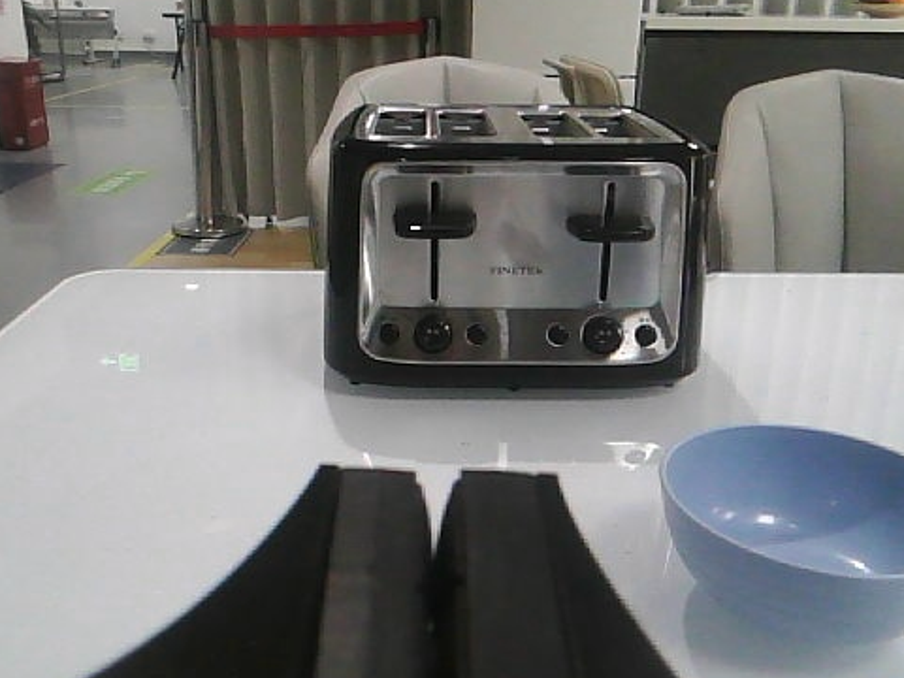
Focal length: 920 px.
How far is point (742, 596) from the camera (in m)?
0.39
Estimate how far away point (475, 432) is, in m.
0.60
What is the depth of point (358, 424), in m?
0.60
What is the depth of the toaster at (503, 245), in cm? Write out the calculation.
Physical size ≈ 25.4 cm
Edges: (326, 242), (702, 250)
Apparent size = √((702 - 326)² + (250 - 242)²) = 376 px
Distance from the camera = focal length · physical size / apparent size = 920 · 25.4 / 376 = 62.1 cm
